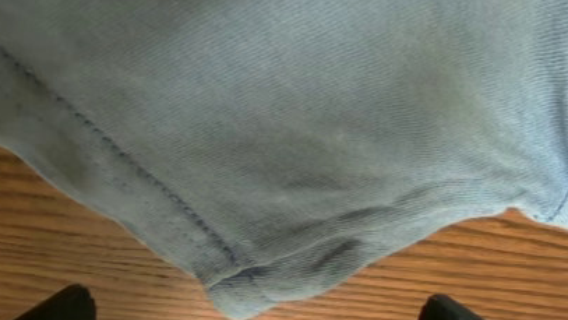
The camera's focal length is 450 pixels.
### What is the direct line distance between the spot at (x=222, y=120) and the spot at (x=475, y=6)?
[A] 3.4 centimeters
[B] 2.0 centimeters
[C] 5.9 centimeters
C

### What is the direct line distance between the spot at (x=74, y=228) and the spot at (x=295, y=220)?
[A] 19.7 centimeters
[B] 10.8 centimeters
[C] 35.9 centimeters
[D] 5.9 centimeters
D

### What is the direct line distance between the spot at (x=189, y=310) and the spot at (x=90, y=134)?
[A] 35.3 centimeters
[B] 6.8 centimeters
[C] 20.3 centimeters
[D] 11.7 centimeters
B

